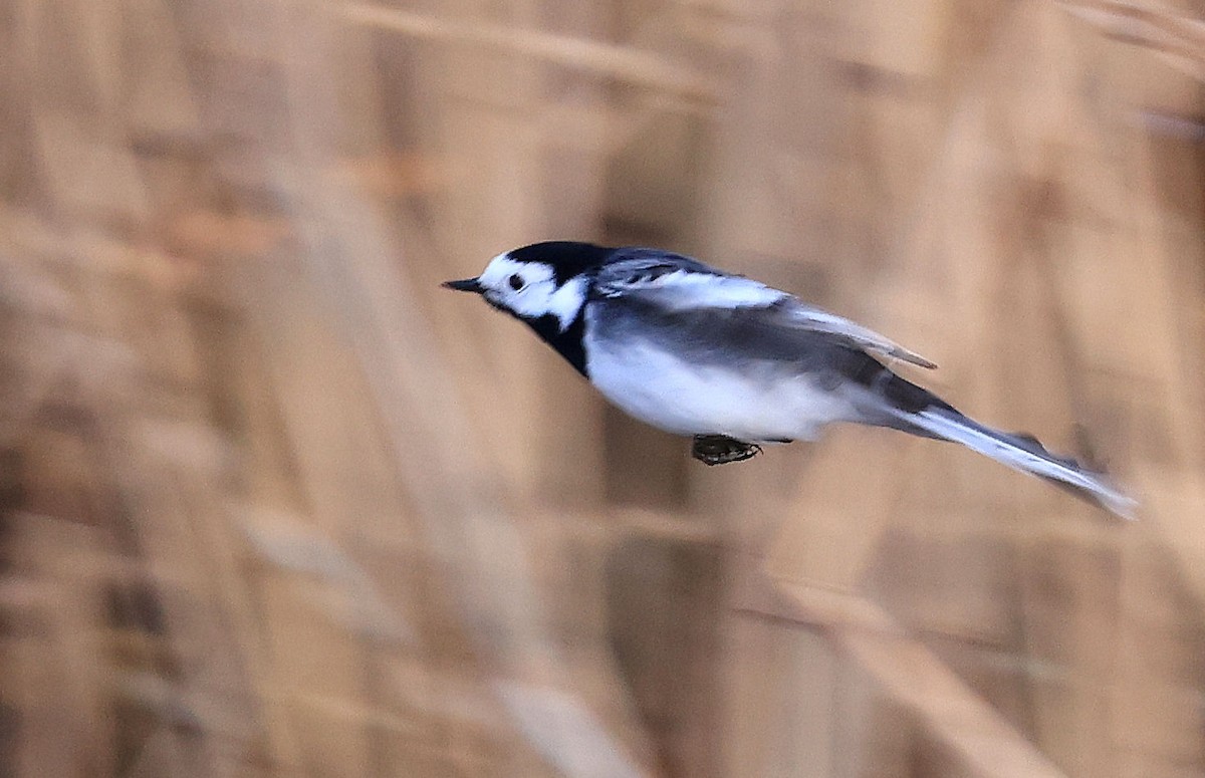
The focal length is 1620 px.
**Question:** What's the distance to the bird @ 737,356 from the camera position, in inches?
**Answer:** 15.6 inches

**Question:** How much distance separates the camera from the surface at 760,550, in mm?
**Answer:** 494 millimeters

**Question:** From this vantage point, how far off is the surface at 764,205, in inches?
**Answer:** 18.9 inches

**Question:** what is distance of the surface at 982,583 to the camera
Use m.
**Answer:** 0.493 meters

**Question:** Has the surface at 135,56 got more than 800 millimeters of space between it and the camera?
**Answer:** No

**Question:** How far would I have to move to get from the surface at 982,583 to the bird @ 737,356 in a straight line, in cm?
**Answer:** 14.4 centimeters

